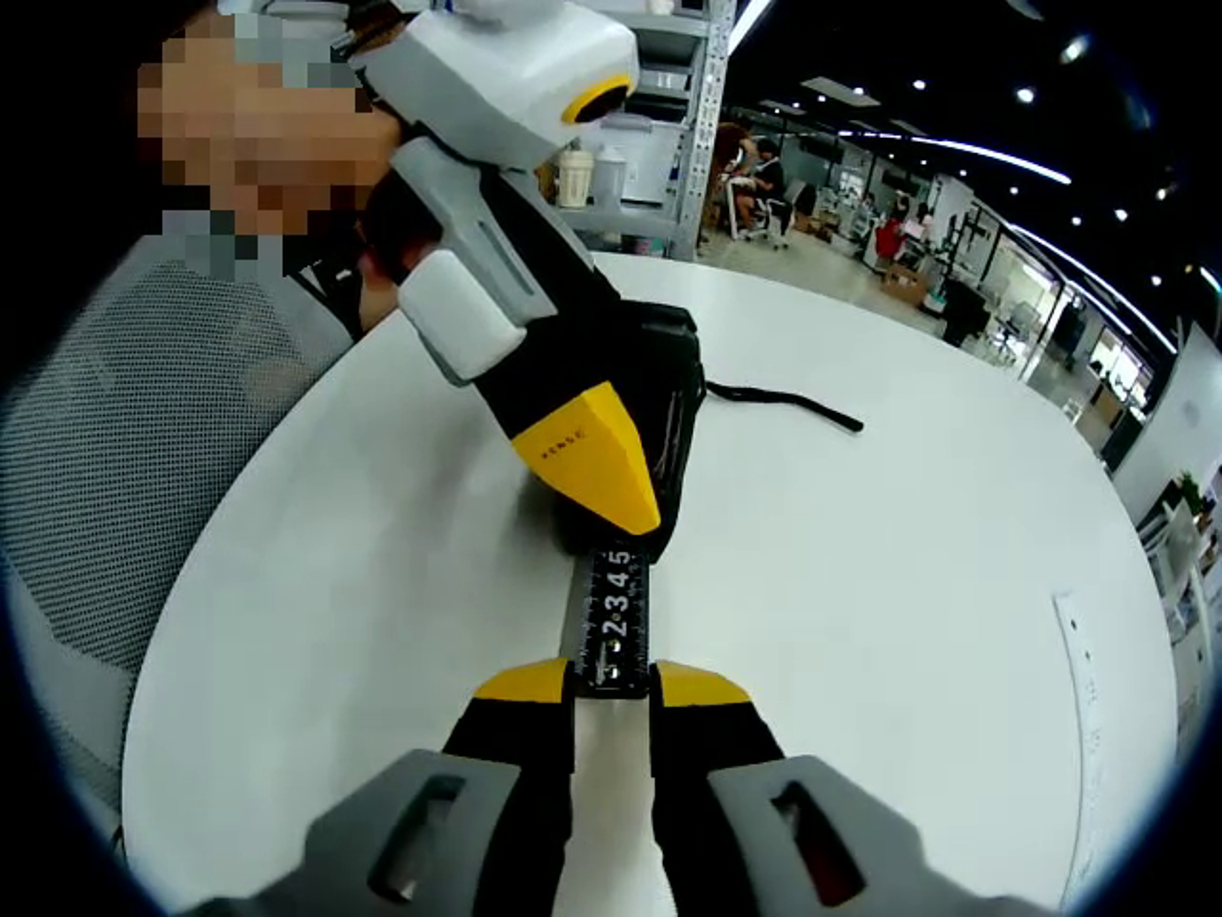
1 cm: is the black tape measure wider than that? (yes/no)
yes

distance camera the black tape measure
~11.4 cm

